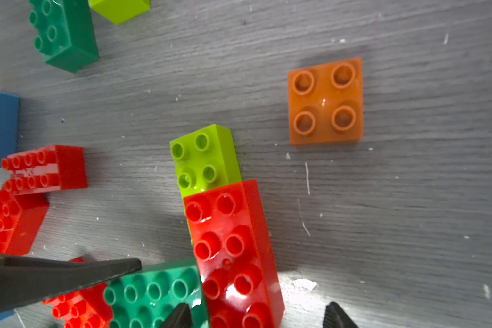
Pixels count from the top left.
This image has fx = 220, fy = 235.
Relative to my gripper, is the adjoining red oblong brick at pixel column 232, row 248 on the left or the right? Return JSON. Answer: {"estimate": "left"}
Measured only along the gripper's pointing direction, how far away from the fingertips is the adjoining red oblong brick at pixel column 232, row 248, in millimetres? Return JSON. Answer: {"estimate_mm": 14}
